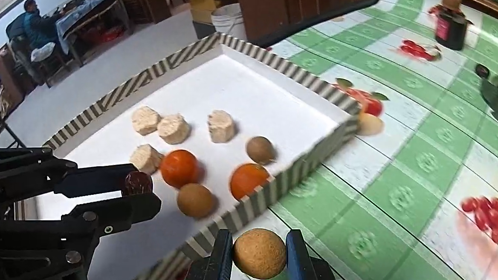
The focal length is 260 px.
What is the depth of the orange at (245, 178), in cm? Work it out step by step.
Real size ≈ 3.0 cm
Opposite edges: (230, 191), (262, 166)
Size in pixels = √((262 − 230)² + (191 − 166)²) = 41 px
Depth = focal length × real size ÷ size in pixels = 260 × 3.0 ÷ 41 = 19.0 cm
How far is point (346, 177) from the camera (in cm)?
20.8
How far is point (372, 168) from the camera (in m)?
0.207
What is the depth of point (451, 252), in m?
0.149
